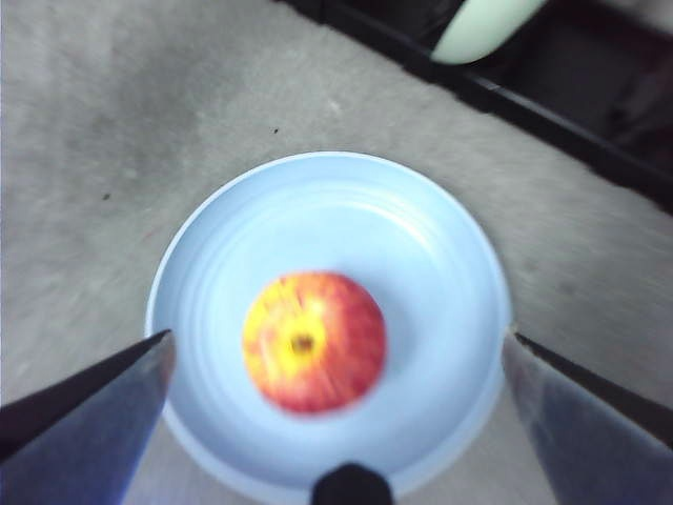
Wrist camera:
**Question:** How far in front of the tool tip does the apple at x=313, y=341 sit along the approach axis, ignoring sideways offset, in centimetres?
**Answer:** 7.0cm

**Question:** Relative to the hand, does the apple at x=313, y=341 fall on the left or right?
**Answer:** left

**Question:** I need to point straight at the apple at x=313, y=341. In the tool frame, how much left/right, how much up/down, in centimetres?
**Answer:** left: 1.4cm, down: 4.3cm

